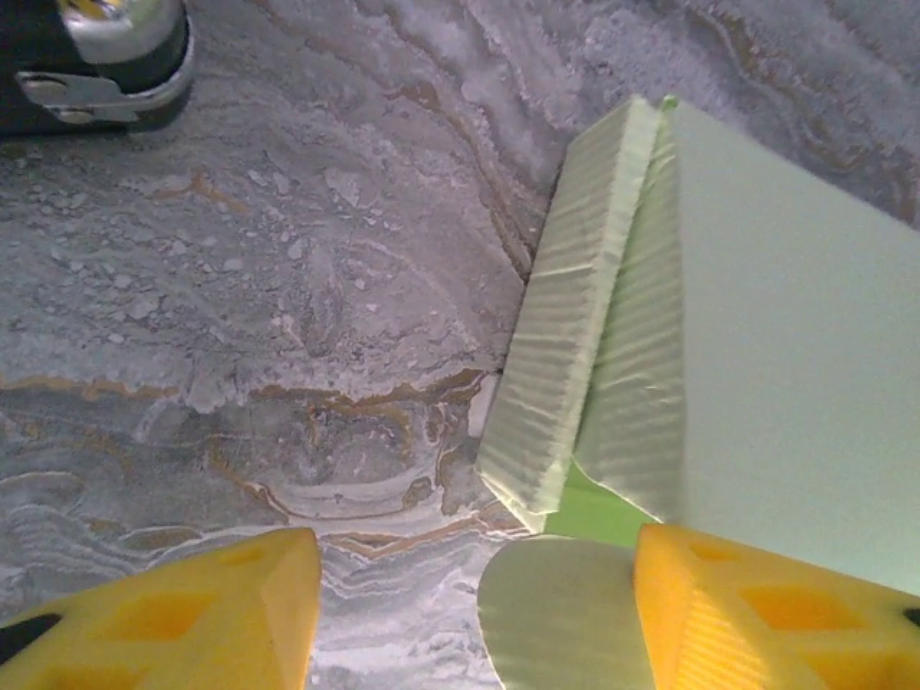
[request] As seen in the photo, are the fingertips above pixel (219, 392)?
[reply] Nope.
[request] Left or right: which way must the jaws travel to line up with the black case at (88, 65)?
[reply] left
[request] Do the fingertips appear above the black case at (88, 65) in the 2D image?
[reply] Nope.
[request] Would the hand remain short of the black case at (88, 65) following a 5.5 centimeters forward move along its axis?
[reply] Nope.
